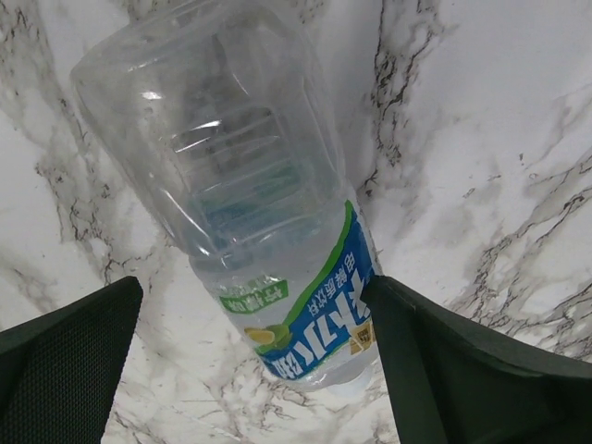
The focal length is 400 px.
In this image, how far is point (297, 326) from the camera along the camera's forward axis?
5.67 inches

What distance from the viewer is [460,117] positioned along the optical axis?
0.171m

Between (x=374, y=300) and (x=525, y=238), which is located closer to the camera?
(x=374, y=300)

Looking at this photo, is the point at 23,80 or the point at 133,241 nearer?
the point at 23,80

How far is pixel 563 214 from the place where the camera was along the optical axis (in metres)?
0.207

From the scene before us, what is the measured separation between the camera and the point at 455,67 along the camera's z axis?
157 mm

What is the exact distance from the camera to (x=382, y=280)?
5.23 inches

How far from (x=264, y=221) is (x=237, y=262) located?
1.6 cm

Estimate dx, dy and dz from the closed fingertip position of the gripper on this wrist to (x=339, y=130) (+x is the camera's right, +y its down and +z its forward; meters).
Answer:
(0.035, -0.059, 0.023)

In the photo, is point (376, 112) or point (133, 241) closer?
point (376, 112)

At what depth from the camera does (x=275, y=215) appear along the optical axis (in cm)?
13.0

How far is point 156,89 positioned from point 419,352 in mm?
110

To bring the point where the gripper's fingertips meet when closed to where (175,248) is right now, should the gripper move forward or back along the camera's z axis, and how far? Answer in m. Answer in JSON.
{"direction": "forward", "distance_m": 0.062}

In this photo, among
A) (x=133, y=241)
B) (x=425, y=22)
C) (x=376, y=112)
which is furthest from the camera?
(x=133, y=241)

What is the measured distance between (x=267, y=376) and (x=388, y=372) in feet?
0.620

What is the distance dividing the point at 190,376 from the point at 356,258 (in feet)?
0.669

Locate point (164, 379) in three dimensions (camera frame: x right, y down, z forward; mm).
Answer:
(-100, 119, 294)

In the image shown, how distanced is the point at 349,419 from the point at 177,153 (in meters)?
0.302

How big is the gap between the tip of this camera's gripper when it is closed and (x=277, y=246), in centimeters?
2.3

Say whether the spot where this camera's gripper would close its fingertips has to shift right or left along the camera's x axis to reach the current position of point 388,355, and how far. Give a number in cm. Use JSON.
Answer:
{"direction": "right", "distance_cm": 4.5}

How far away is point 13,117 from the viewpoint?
6.25 inches

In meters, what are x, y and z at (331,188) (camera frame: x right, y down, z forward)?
(0.012, -0.011, 0.136)

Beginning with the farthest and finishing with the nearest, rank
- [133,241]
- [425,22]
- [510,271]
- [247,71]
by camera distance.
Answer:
[510,271]
[133,241]
[425,22]
[247,71]

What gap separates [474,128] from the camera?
0.572 ft

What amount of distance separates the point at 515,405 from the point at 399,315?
0.052 metres

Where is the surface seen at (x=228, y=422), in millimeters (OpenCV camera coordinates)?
(-59, 174, 342)

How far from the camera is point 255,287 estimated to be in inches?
5.28
